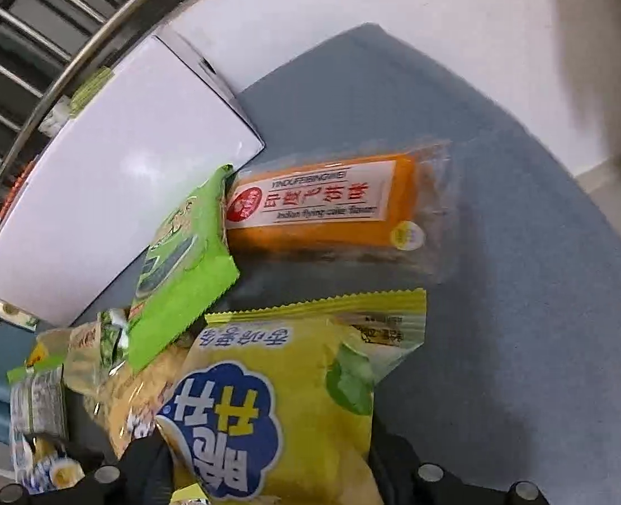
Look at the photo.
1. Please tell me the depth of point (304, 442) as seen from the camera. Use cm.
7.0
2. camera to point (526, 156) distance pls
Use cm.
14.4
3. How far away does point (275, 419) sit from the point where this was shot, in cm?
7.4
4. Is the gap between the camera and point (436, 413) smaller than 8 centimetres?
no
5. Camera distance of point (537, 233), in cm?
12.3
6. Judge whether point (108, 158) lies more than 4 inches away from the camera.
yes
